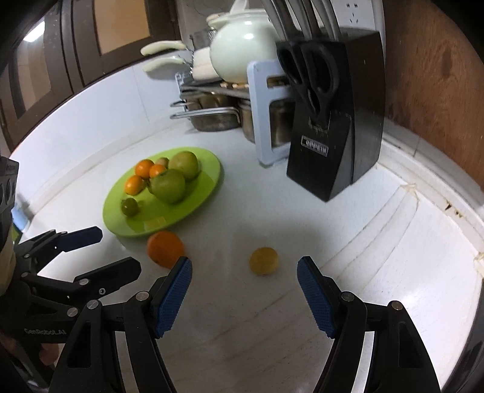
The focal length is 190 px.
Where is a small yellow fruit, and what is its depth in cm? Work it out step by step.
Location: (264, 261)
Edges: (248, 261), (278, 261)
Span in the image = 278 - 248 = 30 px
True span ≈ 2.8 cm
Depth = focal length · true span / span in the image = 190 · 2.8 / 30 = 17.7 cm
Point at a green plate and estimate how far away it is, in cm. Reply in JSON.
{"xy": [209, 169], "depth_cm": 28.7}
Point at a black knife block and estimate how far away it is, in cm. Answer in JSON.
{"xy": [336, 127], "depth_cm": 17.1}
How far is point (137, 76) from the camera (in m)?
0.375
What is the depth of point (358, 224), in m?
0.202
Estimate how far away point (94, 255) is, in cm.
21.1
